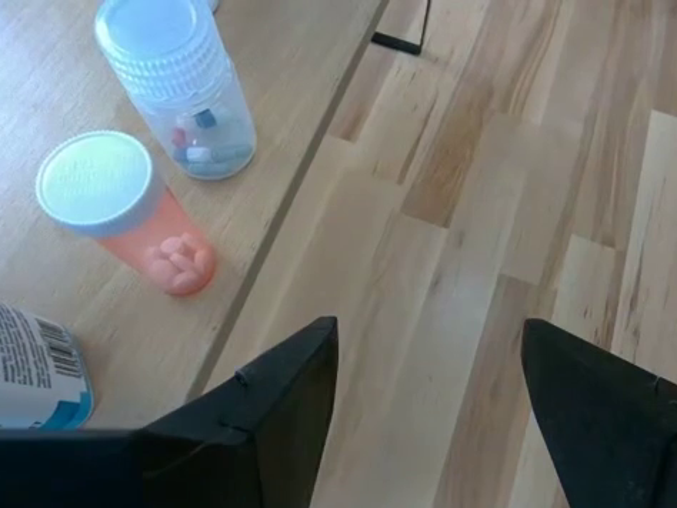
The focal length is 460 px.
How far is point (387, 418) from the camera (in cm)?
29.4
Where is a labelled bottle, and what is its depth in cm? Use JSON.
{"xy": [157, 36], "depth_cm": 13.1}
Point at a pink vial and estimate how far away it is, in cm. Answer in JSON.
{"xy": [103, 194], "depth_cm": 11.1}
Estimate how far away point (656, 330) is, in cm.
32.7
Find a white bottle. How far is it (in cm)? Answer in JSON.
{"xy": [12, 371], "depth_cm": 11.3}
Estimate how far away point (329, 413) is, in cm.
9.6
